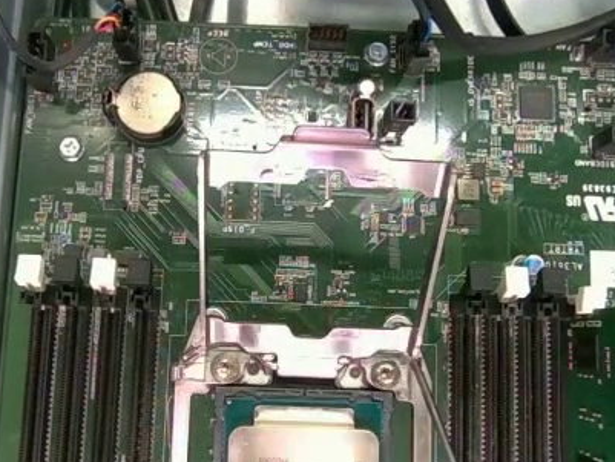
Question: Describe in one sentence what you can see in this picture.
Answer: A green motherboard is seen from above, with a processor in its socket, a metal frame raised above it, memory slots on both sides and a round coin battery near the top left.

Question: camera to the spot at pixel x=275, y=409 distance pls
Use mm.
Answer: The spot at pixel x=275, y=409 sits 170 mm from the camera.

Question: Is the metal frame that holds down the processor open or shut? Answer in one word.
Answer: Open

Question: Range to the cpu socket at x=220, y=418 (mm)?
Answer: Looking through the camera, the cpu socket at x=220, y=418 is about 171 mm away.

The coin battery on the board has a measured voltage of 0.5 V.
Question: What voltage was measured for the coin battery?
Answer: The coin battery's measured voltage is 0.5 V.

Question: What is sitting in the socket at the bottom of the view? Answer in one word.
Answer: Processor

